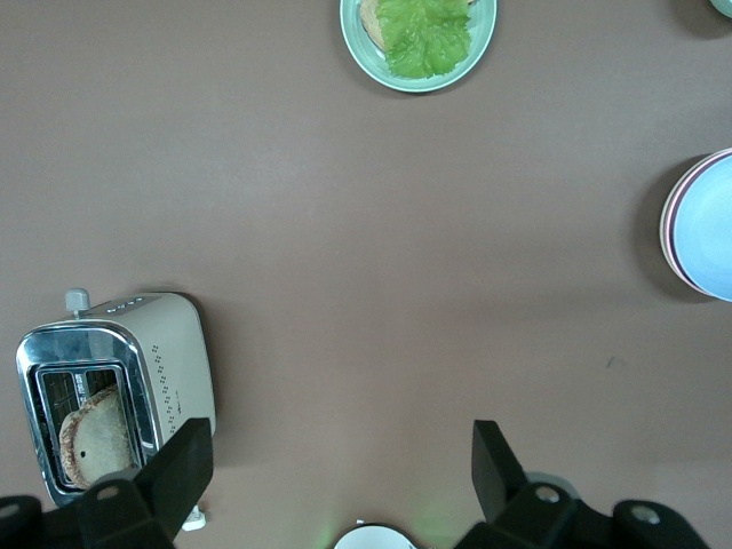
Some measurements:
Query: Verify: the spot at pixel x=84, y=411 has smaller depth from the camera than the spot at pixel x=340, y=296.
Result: Yes
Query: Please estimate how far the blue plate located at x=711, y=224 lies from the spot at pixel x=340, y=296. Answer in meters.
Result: 0.512
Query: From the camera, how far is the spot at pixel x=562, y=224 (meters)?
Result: 0.623
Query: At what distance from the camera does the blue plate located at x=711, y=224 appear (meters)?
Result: 0.583
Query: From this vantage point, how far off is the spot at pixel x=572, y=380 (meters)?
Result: 0.659
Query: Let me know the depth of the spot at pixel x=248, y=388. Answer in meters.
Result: 0.680
